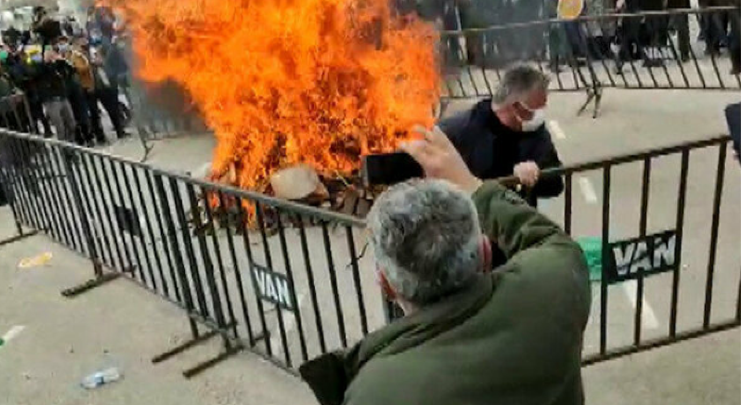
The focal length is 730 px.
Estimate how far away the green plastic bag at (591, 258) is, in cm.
566.8
